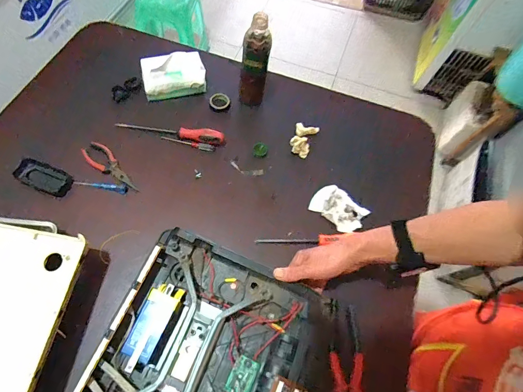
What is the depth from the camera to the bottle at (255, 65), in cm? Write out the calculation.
Opposite edges: (262, 11), (246, 105)
Real size across the line of sight ≈ 20.8 cm
Size in pixels = √((262 − 246)² + (105 − 11)²) = 95 px
Focal length ≈ 320 px
Distance = focal length × real size ÷ size in pixels = 320 × 20.8 ÷ 95 = 70.1 cm
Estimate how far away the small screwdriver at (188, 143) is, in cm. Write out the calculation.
Opposite edges: (161, 139), (215, 149)
Real size across the line of sight ≈ 12.2 cm
Size in pixels = √((215 − 161)² + (149 − 139)²) = 55 px
Distance = focal length × real size ÷ size in pixels = 320 × 12.2 ÷ 55 = 71.0 cm
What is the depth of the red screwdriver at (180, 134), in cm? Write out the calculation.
Opposite edges: (116, 123), (224, 141)
Real size across the line of sight ≈ 24.1 cm
Size in pixels = √((224 − 116)² + (141 − 123)²) = 109 px
Distance = focal length × real size ÷ size in pixels = 320 × 24.1 ÷ 109 = 70.8 cm
